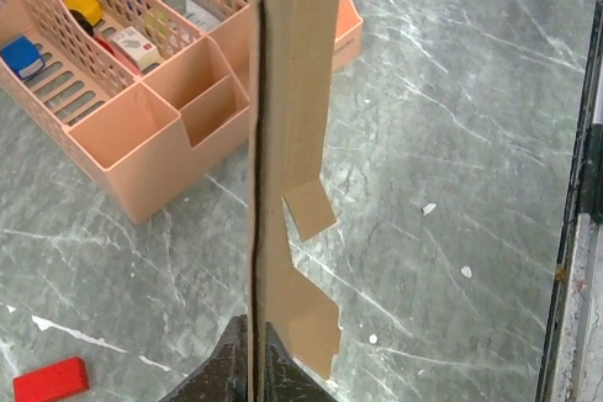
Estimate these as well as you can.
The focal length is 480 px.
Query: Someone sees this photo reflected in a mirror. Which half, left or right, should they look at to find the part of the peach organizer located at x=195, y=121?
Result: right
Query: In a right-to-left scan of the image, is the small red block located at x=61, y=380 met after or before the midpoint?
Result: after
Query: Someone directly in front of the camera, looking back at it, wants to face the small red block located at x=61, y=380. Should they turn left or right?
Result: right
